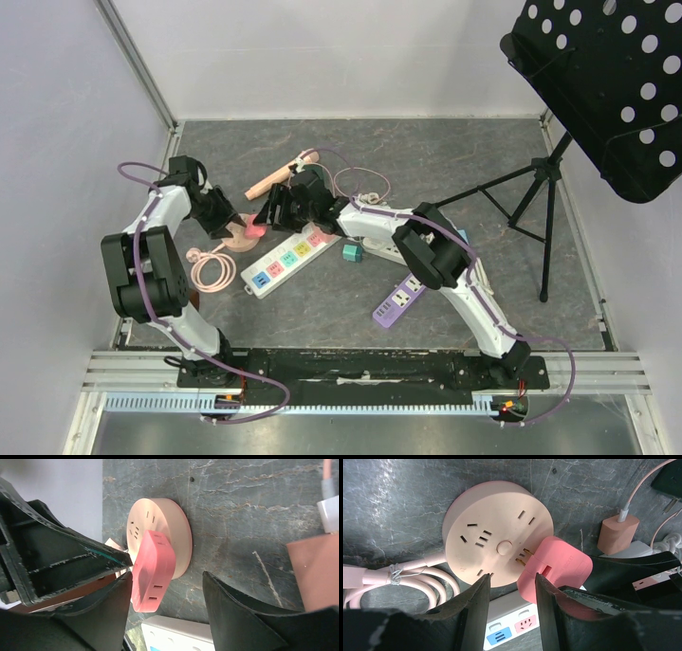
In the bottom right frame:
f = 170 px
[request] How far must the end effector move forward until its tips are level with the pink plug at 555,567? No need to be exact.
[reply] Approximately 1 centimeter.
[request] Is the TCP nearer the round pink socket hub at 495,531 or the white power strip at 511,619?
[reply] The round pink socket hub.
[request] Align with the pink plug at 555,567: left or right?
[reply] Right.
